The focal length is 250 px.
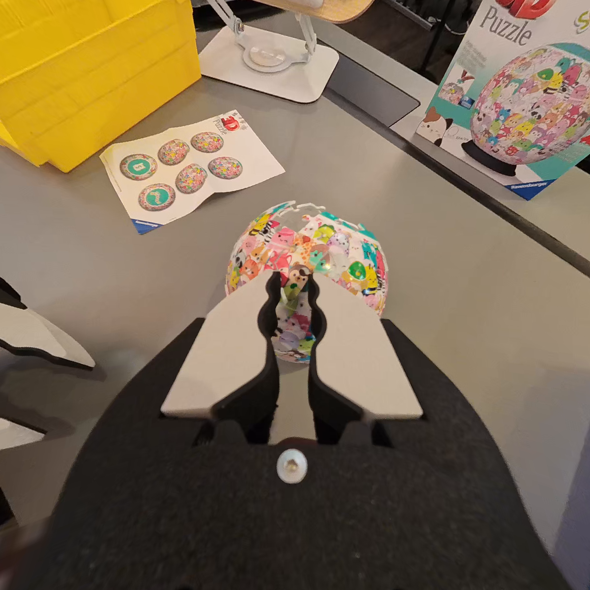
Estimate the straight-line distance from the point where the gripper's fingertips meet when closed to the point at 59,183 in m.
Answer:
0.374

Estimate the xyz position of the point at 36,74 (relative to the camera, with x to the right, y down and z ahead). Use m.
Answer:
(-0.258, -0.221, 0.248)

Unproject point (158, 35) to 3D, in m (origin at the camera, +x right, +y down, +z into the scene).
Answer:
(-0.176, -0.334, 0.318)

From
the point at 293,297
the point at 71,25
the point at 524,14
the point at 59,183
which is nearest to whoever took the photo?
the point at 293,297

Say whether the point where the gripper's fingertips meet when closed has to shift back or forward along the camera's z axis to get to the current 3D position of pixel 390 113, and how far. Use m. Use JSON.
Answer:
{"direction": "forward", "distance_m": 0.262}

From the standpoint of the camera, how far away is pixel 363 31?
1.777 meters

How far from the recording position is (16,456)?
21.0 cm

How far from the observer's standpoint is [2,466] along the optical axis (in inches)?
8.15

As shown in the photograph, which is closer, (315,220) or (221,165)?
(315,220)

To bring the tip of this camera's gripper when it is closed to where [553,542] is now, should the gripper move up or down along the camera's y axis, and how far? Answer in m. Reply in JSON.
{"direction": "down", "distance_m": 0.217}

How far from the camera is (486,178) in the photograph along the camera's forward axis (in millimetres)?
361

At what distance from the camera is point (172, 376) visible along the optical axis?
0.071m

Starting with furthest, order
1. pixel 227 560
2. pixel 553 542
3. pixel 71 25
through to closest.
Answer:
pixel 71 25 > pixel 553 542 > pixel 227 560

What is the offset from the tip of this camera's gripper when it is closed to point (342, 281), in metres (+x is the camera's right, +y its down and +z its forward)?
(0.029, 0.002, 0.007)

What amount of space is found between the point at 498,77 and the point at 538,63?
3.5 cm

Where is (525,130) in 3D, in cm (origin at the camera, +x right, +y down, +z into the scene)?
(28.1, -20.1, 30.2)

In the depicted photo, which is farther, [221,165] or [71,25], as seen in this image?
[71,25]

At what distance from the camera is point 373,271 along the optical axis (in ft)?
0.524

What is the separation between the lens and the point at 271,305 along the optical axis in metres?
0.102

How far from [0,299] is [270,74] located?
0.480 meters

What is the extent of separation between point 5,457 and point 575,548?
0.484 metres

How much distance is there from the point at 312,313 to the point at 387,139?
0.397 meters

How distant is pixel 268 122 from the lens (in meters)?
0.382

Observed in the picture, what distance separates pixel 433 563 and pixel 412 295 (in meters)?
0.277

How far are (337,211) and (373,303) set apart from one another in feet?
0.663

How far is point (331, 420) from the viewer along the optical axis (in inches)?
2.85
